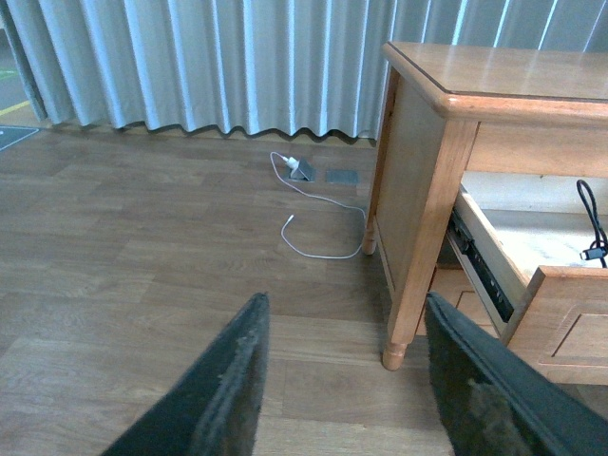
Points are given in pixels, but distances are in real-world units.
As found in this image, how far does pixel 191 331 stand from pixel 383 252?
43.6 cm

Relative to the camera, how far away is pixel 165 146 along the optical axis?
5.193ft

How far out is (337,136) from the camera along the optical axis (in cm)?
175.8

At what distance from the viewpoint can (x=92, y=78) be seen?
158.5cm

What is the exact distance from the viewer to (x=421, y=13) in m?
1.42

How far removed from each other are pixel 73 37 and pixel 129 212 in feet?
2.84

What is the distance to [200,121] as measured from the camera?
1.69 meters

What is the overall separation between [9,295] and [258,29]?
1221 mm

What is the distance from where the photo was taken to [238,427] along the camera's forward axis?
0.07 m

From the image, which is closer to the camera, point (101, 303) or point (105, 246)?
point (101, 303)

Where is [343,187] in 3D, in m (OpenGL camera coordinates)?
(0.140, 0.162, -1.345)

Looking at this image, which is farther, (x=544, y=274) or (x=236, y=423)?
(x=544, y=274)

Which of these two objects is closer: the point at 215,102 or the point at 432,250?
the point at 432,250

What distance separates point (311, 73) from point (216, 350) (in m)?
1.65

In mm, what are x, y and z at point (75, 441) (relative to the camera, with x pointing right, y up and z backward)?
(-358, -326, -589)

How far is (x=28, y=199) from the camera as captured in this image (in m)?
1.19

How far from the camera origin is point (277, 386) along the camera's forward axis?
684 millimetres
